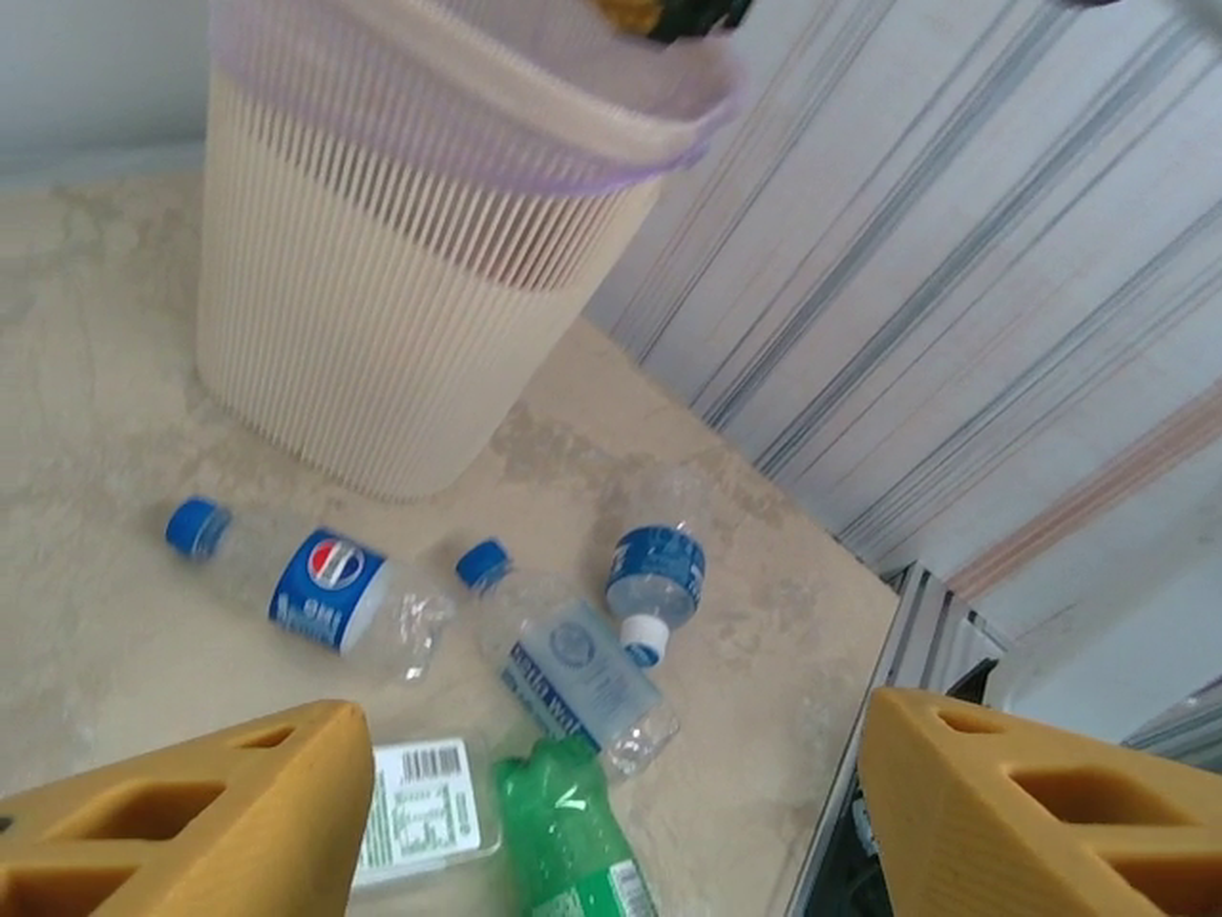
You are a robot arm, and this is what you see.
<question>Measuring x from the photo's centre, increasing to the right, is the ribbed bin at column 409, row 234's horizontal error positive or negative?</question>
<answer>negative</answer>
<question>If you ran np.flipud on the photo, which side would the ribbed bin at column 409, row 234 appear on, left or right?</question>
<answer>left</answer>
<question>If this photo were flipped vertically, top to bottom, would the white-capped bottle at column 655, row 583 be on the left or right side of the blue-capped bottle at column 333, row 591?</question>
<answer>right</answer>
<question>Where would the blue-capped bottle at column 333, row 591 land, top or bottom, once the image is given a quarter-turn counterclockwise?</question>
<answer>bottom</answer>
